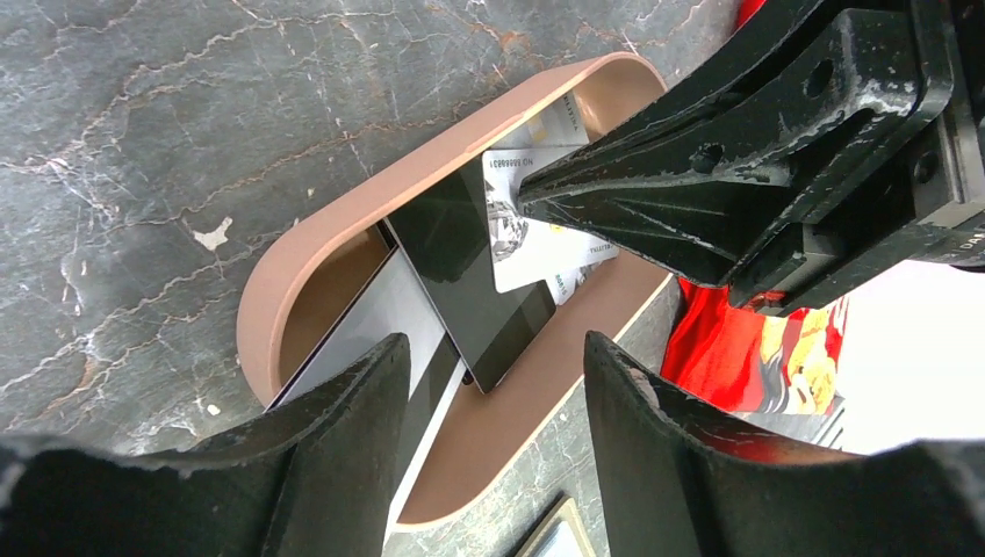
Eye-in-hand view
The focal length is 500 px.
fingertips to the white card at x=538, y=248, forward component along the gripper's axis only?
roughly 6.1 cm

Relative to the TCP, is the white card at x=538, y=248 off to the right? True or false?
true

